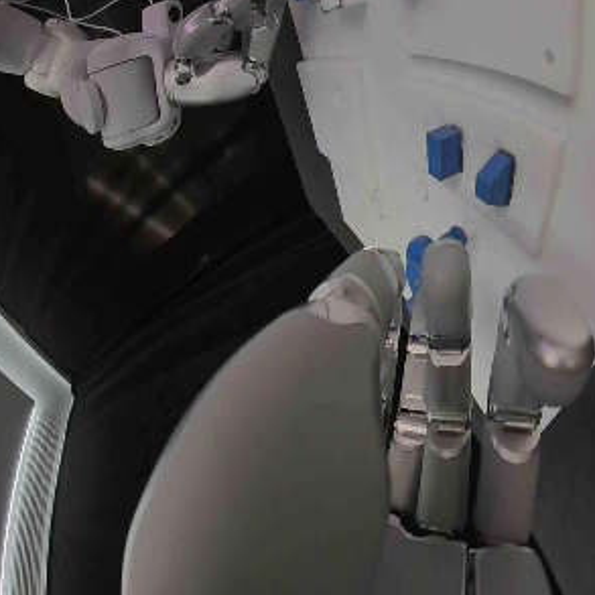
[request] Work out how far the surface at (435, 149) is from the camera's viewpoint. Answer in mm.
[reply] 134 millimetres
[request] Tell me the distance from the viewpoint to the surface at (295, 183). Answer in mm.
[reply] 1163 millimetres
[request] Give me the depth of the surface at (124, 378). Answer in mm.
[reply] 1105 millimetres
[request] Work out how much farther the surface at (234, 258) lies from the camera than the surface at (457, 159) does. Answer in mm.
[reply] 1081 millimetres
[request] Are the camera and the surface at (104, 269) separated by more than 630 millimetres?
[reply] yep
[request] I need to know: is the surface at (88, 258) over 1700 millimetres from the camera?
[reply] nope
